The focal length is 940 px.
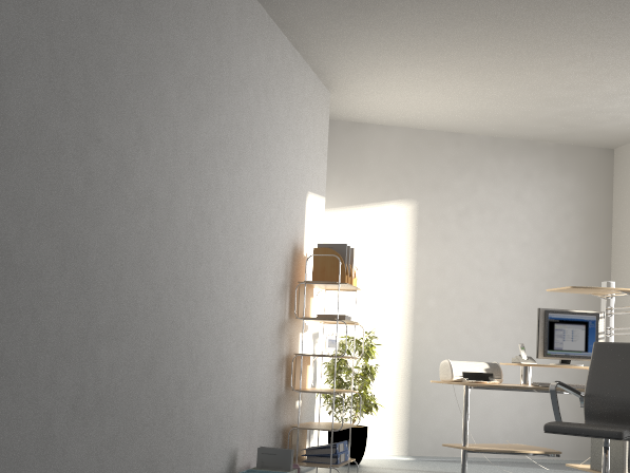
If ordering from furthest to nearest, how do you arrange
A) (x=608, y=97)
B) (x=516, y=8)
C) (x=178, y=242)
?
1. (x=608, y=97)
2. (x=516, y=8)
3. (x=178, y=242)

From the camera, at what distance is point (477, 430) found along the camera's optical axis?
8.41 m

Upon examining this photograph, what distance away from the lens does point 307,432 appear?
708 centimetres

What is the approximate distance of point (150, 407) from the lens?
4.27 m

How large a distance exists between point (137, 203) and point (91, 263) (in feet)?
1.63

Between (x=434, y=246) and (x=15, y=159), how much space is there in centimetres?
575

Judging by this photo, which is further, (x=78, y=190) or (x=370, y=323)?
(x=370, y=323)

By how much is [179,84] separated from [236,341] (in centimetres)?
161

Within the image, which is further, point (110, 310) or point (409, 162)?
point (409, 162)

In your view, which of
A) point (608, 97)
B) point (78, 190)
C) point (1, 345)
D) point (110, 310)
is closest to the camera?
point (1, 345)

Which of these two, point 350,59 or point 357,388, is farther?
point 357,388

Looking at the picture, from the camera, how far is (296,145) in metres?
6.64

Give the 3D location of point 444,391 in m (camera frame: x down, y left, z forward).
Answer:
(1.39, -1.17, 8.38)

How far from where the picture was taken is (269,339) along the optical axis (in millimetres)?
6081

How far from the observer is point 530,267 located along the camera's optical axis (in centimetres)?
871

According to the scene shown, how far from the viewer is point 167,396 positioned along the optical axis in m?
4.46

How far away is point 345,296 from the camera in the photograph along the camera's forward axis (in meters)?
8.28

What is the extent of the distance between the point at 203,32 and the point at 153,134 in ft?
2.78

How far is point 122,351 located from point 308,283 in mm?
2580

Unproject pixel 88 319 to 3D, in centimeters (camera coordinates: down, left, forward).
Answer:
(33, 90, 369)

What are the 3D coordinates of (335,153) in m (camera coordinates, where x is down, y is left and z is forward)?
(-0.74, -0.18, 8.41)

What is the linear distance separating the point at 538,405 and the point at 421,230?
6.40ft

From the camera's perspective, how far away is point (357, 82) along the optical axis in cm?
732
